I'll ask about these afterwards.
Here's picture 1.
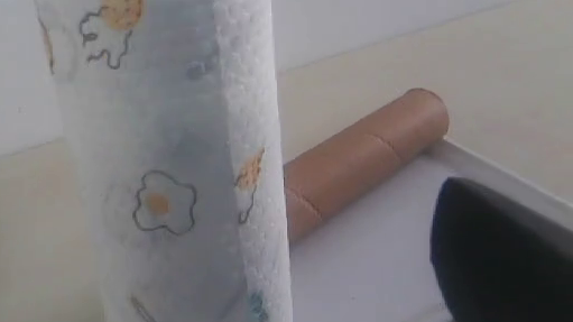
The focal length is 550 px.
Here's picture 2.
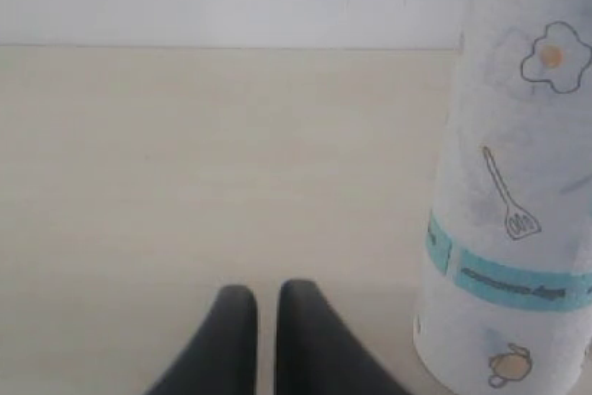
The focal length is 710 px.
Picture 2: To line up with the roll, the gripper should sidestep right.
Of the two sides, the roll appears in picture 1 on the left.
